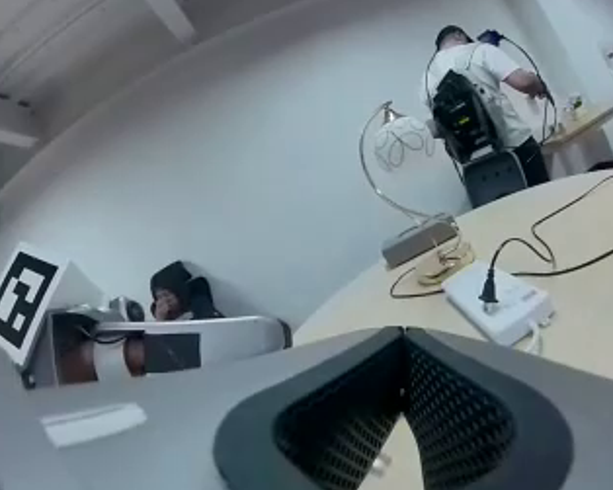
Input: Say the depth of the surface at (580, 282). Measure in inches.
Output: approx. 11.0 inches
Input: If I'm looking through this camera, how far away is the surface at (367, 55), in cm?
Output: approx. 191.6 centimetres
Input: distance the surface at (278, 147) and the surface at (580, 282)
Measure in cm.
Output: approx. 203.8 centimetres
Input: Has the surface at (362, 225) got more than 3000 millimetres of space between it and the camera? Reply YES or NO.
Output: NO
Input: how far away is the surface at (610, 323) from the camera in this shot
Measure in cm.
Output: approx. 20.4 centimetres
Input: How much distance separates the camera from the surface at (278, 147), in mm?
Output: approx. 2088 millimetres
